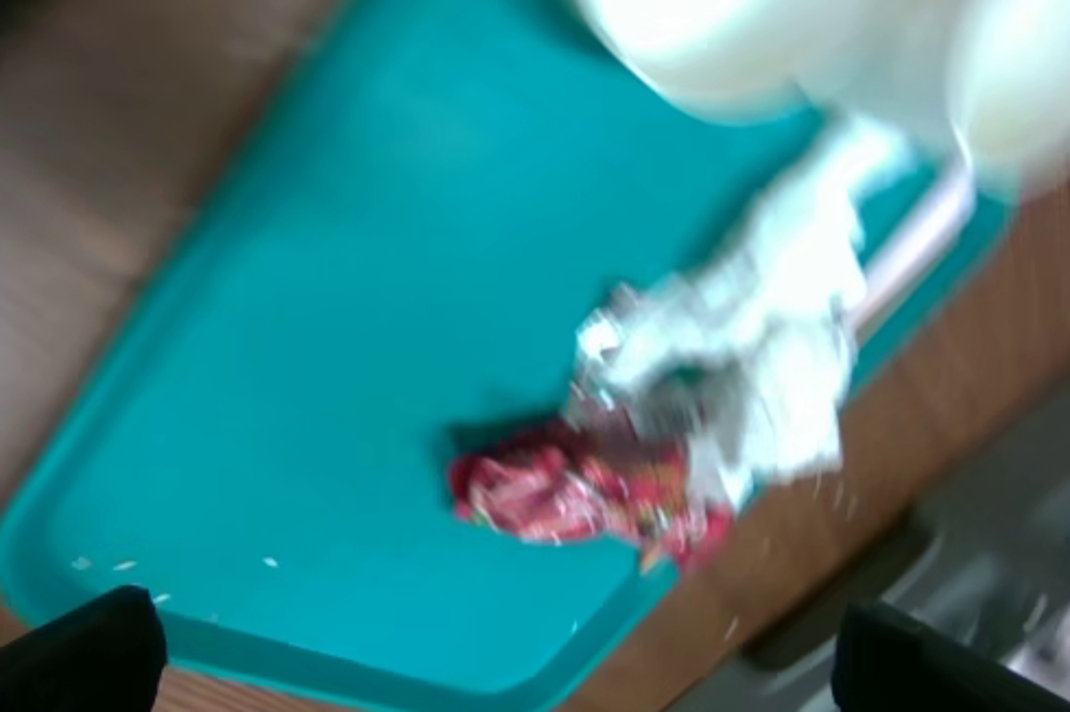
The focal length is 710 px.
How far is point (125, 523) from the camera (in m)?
0.271
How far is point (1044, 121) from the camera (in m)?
0.235
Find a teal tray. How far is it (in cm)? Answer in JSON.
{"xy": [466, 182], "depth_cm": 25.4}
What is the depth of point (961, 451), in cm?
46.6
